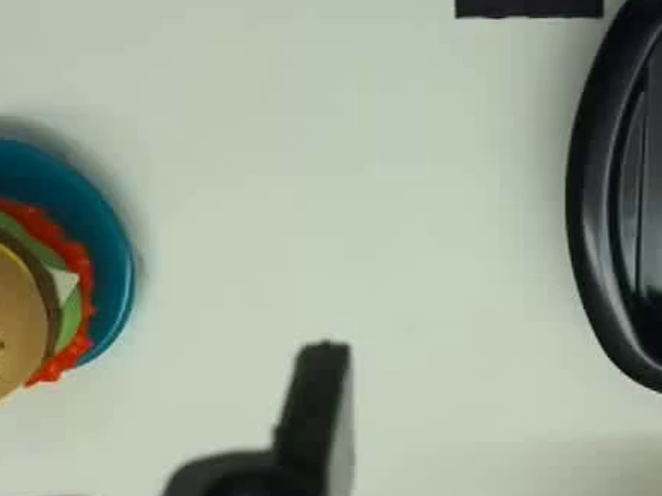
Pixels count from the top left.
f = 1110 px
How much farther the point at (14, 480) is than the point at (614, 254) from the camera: 115 millimeters.
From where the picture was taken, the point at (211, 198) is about 423 millimeters away.
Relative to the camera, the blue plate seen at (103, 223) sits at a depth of 425 millimeters.
